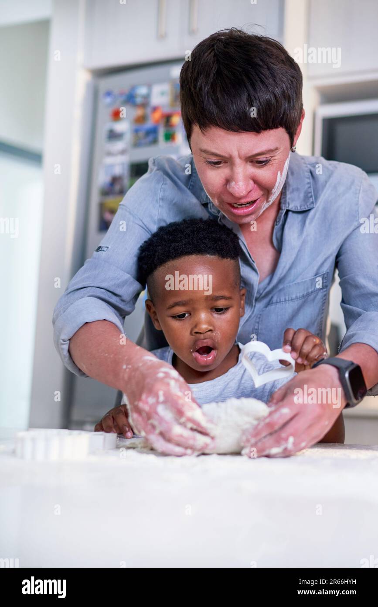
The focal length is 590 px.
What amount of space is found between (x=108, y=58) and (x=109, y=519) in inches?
96.8

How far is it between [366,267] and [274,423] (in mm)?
564

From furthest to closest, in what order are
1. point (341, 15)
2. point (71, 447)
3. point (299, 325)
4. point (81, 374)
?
point (341, 15) → point (299, 325) → point (81, 374) → point (71, 447)

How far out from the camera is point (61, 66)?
2607 millimetres

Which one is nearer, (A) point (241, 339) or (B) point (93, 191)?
(A) point (241, 339)

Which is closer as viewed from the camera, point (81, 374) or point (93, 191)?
point (81, 374)

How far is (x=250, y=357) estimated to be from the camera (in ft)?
4.41

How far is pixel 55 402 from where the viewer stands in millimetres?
2574

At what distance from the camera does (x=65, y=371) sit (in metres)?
2.56

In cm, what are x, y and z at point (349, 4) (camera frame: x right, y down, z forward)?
(62, -115, 229)

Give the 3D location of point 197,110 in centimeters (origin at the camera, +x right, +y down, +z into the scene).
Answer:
(2, -36, 110)

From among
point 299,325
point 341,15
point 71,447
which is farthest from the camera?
point 341,15

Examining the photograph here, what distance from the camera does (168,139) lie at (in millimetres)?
2561

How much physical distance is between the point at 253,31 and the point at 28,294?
7.39 feet

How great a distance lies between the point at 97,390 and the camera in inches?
100

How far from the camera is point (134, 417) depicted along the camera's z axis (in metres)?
0.81

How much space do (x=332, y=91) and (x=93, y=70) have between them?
3.48 feet

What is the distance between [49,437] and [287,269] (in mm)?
718

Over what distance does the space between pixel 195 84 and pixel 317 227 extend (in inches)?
16.2

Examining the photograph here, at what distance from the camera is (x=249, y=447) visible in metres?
0.79

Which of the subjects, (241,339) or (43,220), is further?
(43,220)

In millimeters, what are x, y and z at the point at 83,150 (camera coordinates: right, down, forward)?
(-473, -690, 2666)

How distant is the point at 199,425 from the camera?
78 cm
